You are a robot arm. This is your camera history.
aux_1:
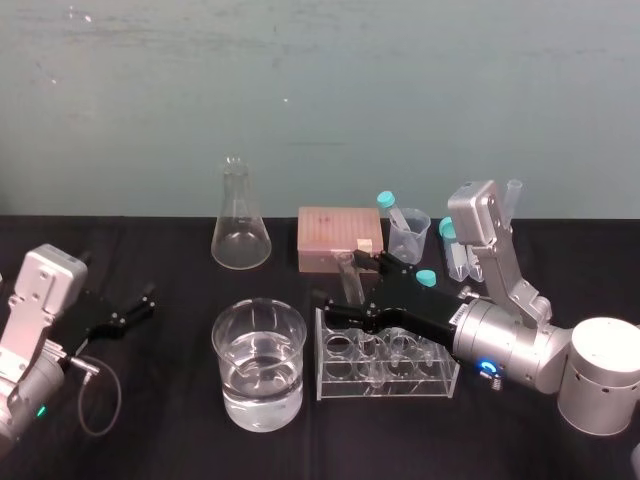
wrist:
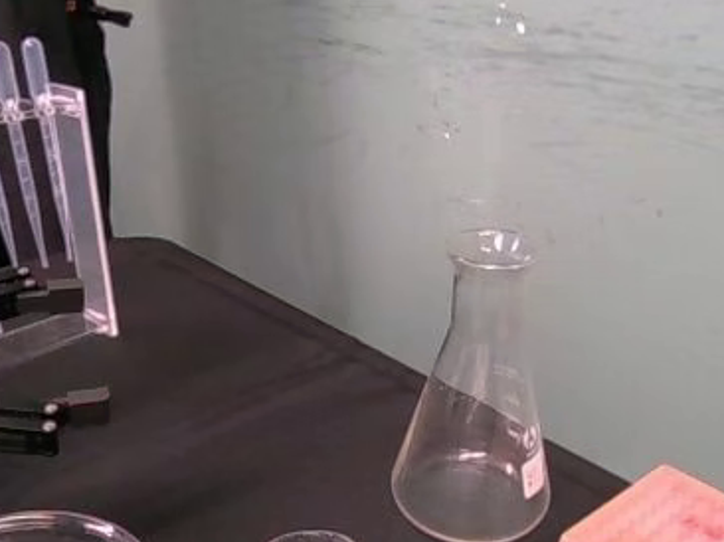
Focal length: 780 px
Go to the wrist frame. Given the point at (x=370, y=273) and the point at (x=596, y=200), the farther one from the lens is the point at (x=370, y=273).
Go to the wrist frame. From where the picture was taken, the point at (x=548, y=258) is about 80.2 cm away.
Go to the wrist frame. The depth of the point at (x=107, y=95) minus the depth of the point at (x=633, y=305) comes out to 44.1 cm.
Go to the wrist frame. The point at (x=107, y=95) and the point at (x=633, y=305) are 82.9 cm apart.
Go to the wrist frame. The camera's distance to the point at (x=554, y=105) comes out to 75.4 cm.
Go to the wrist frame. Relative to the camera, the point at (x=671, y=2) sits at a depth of 65.3 cm.
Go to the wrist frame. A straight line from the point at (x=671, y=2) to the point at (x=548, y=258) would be 25.2 cm long.
